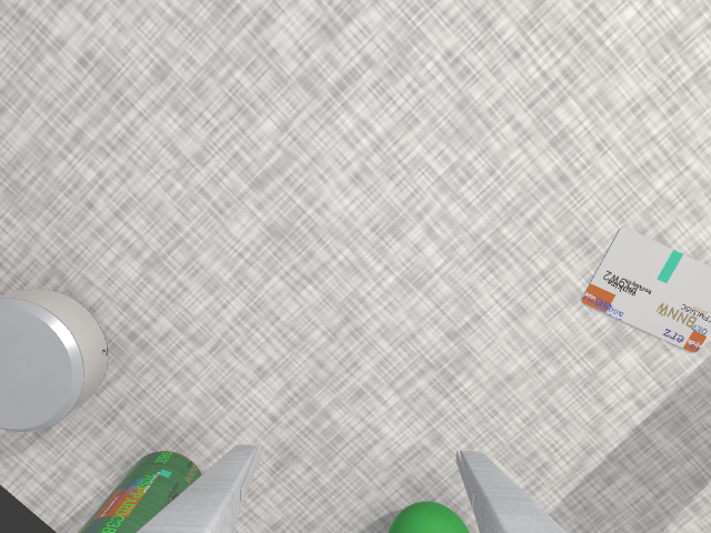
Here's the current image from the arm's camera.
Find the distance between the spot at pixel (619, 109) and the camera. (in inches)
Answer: 10.7 in
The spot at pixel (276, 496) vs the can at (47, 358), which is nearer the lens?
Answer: the can at (47, 358)
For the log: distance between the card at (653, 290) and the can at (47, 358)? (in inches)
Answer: 14.8 in
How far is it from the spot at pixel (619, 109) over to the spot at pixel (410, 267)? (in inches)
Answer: 6.2 in
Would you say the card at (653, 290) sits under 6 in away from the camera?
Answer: nope
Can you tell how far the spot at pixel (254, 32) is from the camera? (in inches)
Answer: 10.5 in
